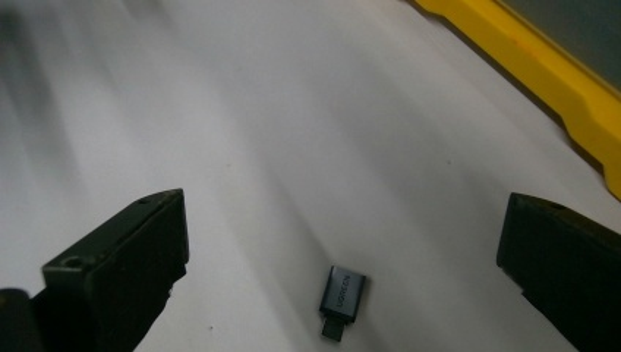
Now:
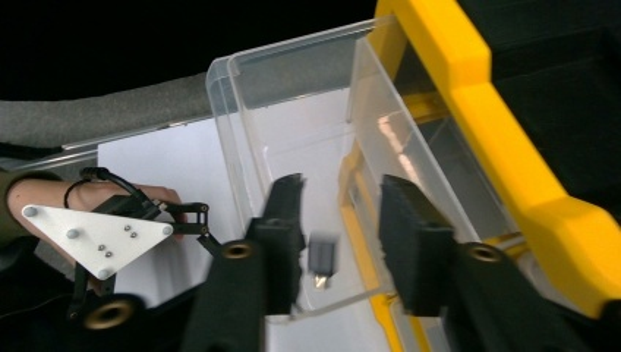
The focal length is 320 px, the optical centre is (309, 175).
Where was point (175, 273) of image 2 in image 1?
[18, 82]
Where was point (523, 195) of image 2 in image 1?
out of view
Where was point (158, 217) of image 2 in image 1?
out of view
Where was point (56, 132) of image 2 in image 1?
out of view
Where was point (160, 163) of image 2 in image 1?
out of view
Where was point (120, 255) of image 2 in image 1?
out of view
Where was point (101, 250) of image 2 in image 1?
out of view
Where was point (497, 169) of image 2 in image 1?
out of view
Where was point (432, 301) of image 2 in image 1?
on the gripper
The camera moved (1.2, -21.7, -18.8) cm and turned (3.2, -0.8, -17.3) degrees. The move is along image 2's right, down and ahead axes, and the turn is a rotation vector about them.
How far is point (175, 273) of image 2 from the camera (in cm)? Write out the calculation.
Same point in image 1: (18, 82)
Lens distortion: small
Without the rotation = (18, 82) rotated by (-3.2, 0.8, 17.3) degrees = (69, 23)
Shift in y = 23 - 273 = -250 px
Pixels from centre = 23 - 175 = -152 px
Depth = (focal length · move down - pixels from centre · move ahead) / shift = (320 · (-21.7) - (-152) · (-18.8)) / (-250) = (-6944 - 2857.6) / (-250) = -9801.6 / (-250) = 39.2 cm
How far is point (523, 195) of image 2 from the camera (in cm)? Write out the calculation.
Same point in image 1: out of view, so can't triangulate
Estimated depth ≈ 10.3 cm
